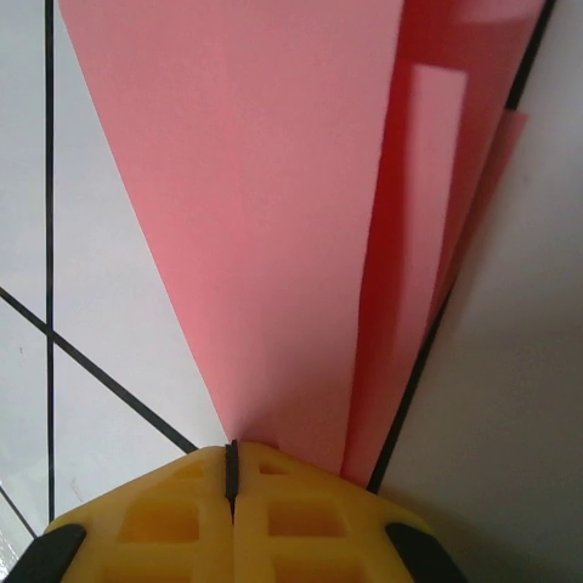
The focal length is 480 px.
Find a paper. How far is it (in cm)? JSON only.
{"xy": [426, 94], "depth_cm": 5.7}
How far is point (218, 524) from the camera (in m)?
0.064
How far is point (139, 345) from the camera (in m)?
0.112
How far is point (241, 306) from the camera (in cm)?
8.5
